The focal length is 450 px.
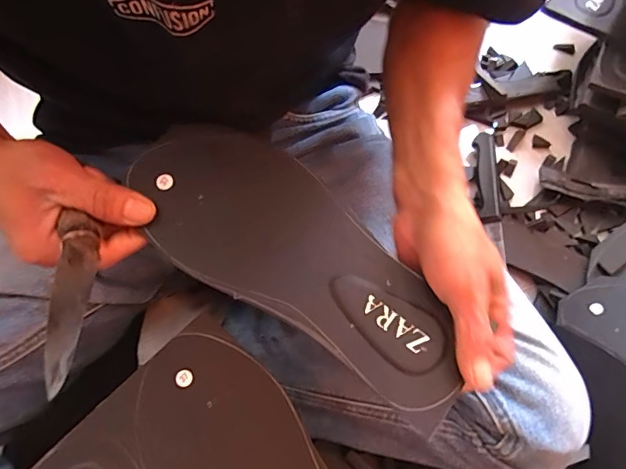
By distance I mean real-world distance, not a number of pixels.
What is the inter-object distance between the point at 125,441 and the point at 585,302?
15.92 inches

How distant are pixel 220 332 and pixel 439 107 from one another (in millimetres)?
217

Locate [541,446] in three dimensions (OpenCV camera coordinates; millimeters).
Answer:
(154, 143, 299)

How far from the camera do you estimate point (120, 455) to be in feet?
1.020

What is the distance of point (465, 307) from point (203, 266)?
0.534 ft

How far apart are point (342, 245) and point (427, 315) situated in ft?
0.228

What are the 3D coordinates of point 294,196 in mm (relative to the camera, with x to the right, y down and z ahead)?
(-12, -26, 310)

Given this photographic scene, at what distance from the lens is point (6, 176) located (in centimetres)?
28.6

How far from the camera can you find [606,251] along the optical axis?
441 millimetres

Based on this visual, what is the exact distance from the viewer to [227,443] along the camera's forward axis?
1.021 ft

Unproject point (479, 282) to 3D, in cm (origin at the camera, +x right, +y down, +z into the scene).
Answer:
(9.8, 2.8, 26.0)

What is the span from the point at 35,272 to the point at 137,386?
0.455 feet

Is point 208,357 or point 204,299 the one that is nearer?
point 208,357

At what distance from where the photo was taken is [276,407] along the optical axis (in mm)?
315

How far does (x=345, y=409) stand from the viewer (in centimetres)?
37.0

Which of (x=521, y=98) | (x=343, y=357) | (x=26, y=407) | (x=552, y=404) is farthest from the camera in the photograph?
(x=521, y=98)

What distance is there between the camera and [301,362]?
0.387 m

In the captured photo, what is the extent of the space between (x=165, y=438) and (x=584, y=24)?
1.879 feet

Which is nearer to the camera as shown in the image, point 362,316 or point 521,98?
point 362,316

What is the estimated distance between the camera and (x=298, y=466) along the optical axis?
310mm

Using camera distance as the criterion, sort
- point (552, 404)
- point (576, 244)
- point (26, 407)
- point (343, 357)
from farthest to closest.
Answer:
point (576, 244) → point (26, 407) → point (552, 404) → point (343, 357)

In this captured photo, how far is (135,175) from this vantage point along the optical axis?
1.020 ft

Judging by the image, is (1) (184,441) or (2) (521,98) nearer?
(1) (184,441)
